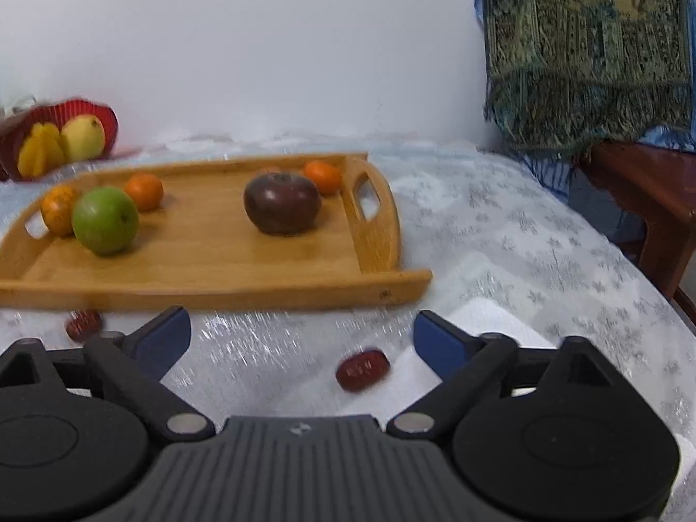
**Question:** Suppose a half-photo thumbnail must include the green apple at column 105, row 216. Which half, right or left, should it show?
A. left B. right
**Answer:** A

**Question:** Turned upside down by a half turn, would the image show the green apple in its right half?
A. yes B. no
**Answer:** A

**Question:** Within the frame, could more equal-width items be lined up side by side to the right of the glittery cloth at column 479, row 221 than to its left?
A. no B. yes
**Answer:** A

